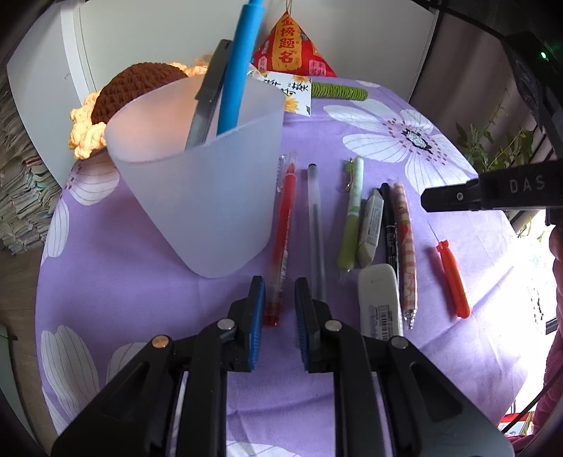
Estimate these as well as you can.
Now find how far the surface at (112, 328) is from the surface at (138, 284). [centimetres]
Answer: About 3.9 centimeters.
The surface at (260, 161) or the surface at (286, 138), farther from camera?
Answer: The surface at (286, 138).
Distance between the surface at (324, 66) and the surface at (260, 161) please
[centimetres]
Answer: About 42.3 centimeters.
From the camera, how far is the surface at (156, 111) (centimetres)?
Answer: About 7.8 centimeters.
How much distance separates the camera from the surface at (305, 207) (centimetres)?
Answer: About 16.3 centimeters.
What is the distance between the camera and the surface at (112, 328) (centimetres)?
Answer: About 9.8 centimeters.
